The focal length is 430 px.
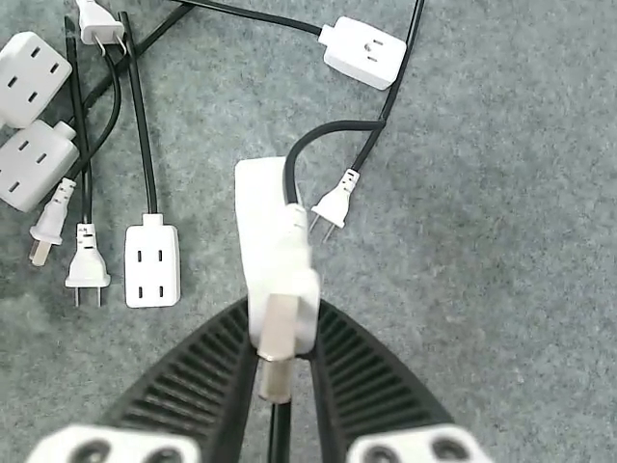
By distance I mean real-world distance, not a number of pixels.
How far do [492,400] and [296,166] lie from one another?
0.736 feet

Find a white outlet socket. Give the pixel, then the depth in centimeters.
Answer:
(273, 242), 12.9 centimeters

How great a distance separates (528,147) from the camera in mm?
338

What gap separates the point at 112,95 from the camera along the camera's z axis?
0.279m

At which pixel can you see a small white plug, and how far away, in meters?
(334, 205), 0.298 meters

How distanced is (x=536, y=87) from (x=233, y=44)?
23.3cm

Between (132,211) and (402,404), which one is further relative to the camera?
(132,211)

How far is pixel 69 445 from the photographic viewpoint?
0.070 meters

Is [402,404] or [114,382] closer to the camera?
[402,404]

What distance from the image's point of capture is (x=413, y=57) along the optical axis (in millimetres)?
322

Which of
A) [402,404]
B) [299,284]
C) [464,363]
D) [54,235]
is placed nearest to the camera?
[402,404]

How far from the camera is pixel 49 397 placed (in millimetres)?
267

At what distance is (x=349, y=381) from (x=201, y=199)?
0.708ft

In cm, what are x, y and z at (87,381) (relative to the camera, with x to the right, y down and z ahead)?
(-14.4, 9.3, 27.2)

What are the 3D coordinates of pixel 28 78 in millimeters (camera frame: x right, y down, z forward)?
(-163, -87, 245)

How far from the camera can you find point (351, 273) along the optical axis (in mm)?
306

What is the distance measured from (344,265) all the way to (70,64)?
21.7cm

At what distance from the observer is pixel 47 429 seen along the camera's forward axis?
26.7 cm

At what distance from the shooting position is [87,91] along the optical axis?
0.276 meters
